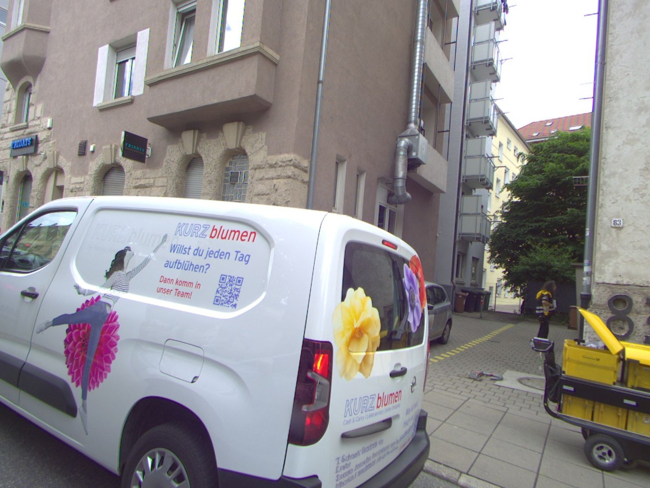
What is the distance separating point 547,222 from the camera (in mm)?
20446

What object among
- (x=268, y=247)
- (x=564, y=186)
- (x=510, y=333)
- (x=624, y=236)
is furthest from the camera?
(x=564, y=186)

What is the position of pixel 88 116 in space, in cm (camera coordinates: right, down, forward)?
(-722, -374, 1254)

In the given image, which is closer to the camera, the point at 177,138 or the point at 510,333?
the point at 177,138

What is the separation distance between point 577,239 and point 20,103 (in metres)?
26.0

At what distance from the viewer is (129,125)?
11290 mm

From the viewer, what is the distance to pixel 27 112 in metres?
15.8

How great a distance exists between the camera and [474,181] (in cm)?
2021

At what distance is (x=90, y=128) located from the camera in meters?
12.4

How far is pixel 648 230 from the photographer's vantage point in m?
4.80

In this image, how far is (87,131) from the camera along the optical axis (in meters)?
12.5

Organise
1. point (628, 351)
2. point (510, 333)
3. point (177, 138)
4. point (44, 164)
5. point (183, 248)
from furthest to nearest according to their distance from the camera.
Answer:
point (44, 164), point (510, 333), point (177, 138), point (628, 351), point (183, 248)

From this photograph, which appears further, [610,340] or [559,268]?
[559,268]

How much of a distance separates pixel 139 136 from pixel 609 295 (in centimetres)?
1041

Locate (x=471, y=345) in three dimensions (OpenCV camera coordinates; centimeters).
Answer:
(351, 234, 946)

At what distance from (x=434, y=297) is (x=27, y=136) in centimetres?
1684

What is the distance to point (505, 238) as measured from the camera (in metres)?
23.6

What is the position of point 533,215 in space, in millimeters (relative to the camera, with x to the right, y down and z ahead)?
(13541, -1746, 25812)

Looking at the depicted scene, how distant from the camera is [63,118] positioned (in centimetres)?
1339

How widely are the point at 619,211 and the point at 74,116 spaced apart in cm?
1455

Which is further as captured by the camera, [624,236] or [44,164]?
[44,164]

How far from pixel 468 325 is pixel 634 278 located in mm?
8589

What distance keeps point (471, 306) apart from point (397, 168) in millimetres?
11074
